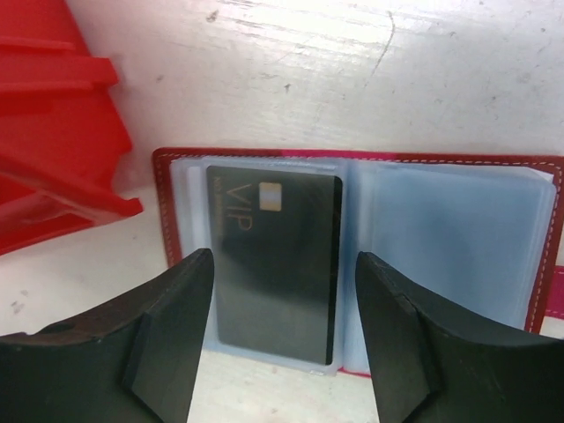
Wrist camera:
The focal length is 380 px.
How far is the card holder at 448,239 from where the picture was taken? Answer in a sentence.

The depth is 0.137m.

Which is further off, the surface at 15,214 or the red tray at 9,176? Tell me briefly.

The surface at 15,214, by depth.

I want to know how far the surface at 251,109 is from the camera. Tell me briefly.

Maybe 0.151m.

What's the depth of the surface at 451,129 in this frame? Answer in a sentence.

It's roughly 0.133m from the lens.

